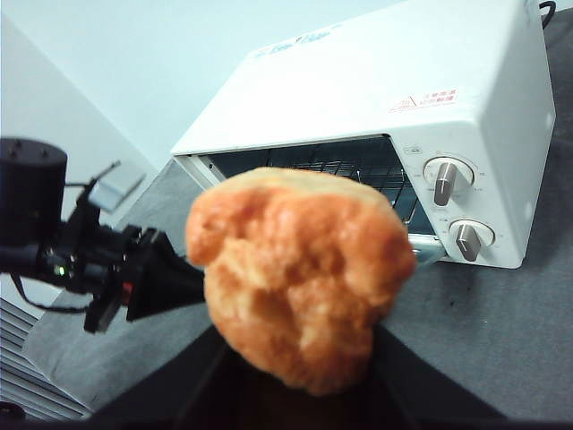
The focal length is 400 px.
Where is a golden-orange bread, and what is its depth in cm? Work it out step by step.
Location: (305, 254)
Opposite edges: (188, 219), (386, 313)
Apparent span = √((386 - 188)² + (313 - 219)²) = 219 px
True span ≈ 4.4 cm
Depth = focal length · true span / apparent span = 400 · 4.4 / 219 = 8.0 cm
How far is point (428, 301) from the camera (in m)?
0.420
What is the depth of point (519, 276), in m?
0.388
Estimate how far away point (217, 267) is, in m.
0.079
